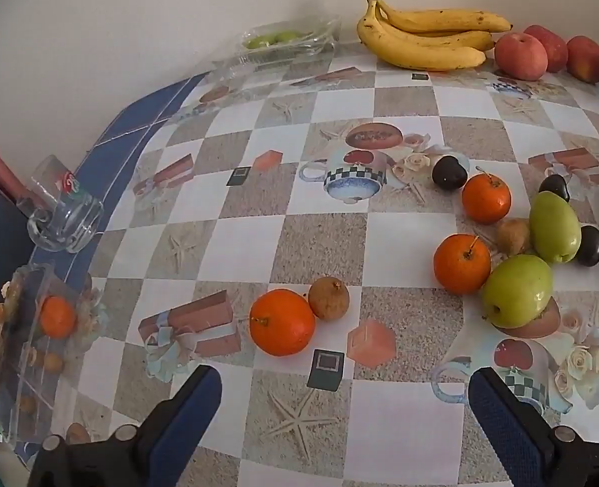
### Measured from the camera, is pixel x=482, y=44 farther than pixel x=517, y=330?
Yes.

### For pixel x=206, y=392 and pixel x=80, y=323, whose distance to the camera is larger?
pixel x=80, y=323

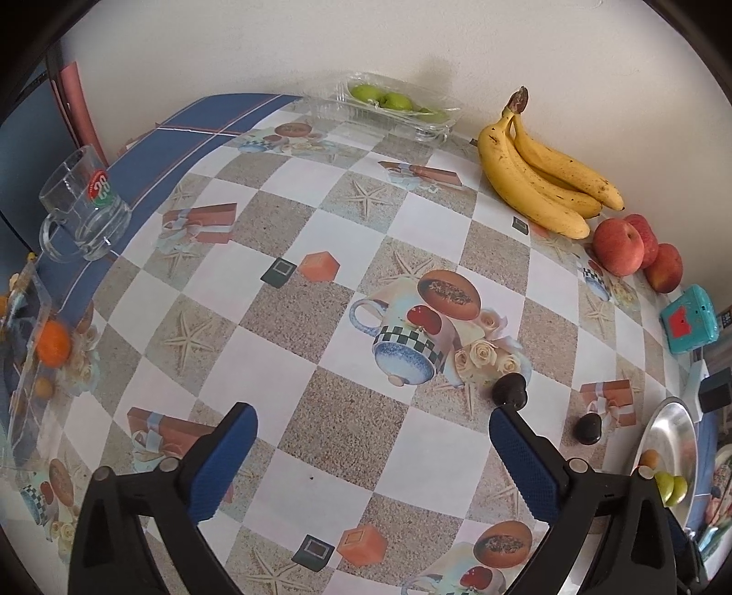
### Measured from the camera, is pixel x=483, y=261 farther than pixel x=255, y=364?
Yes.

### For pixel x=365, y=182 and pixel x=347, y=442, whose distance to the camera is larger?
pixel x=365, y=182

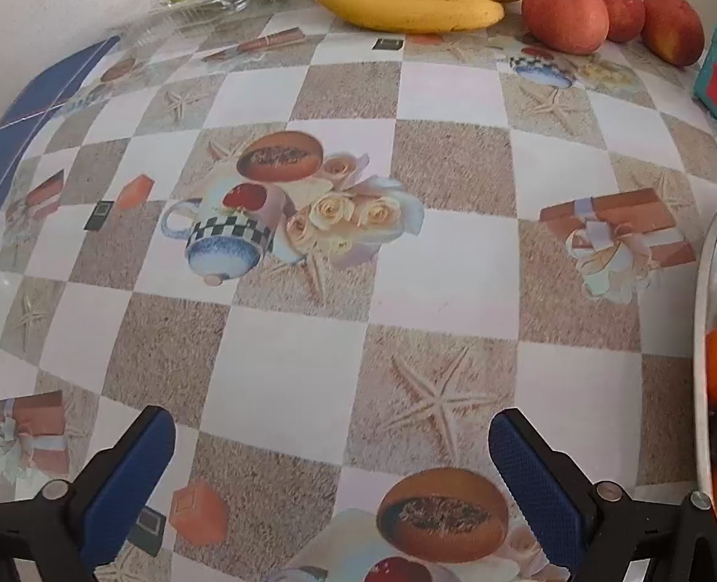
### Measured from the camera, is pixel x=407, y=0 farther than pixel x=604, y=300?
Yes.

